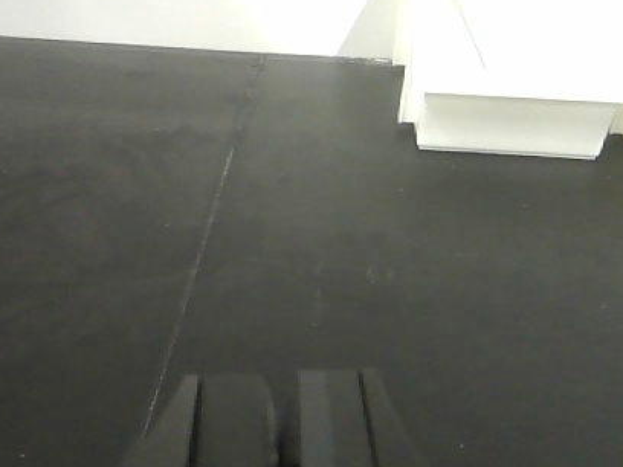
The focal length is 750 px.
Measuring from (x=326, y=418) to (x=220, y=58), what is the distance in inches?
25.27

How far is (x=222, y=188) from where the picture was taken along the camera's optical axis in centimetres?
49.3

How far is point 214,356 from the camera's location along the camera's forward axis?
354 mm

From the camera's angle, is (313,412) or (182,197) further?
(182,197)

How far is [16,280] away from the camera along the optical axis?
1.300 feet

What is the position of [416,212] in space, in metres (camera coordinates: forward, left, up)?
(0.479, -0.066, 0.013)

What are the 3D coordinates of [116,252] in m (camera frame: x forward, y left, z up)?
(0.423, 0.110, -0.011)

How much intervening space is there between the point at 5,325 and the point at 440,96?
31.7cm

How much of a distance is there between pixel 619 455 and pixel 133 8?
589 millimetres

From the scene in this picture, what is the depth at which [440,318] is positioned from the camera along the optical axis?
15.35 inches

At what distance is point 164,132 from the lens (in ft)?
1.844

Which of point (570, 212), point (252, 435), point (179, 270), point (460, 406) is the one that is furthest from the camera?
point (570, 212)

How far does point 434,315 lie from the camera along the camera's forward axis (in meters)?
0.392

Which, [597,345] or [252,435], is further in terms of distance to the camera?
[597,345]

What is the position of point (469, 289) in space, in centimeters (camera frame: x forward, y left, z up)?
(41.4, -8.5, -3.0)

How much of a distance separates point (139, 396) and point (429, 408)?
128 mm

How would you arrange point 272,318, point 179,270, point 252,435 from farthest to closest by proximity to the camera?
point 179,270 > point 272,318 > point 252,435

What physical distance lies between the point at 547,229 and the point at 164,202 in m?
0.238

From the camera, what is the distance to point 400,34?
704mm

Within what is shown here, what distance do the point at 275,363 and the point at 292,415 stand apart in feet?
0.836

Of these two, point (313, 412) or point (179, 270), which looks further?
point (179, 270)

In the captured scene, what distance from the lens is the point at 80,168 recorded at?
1.663 feet

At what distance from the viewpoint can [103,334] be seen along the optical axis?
36.3 centimetres
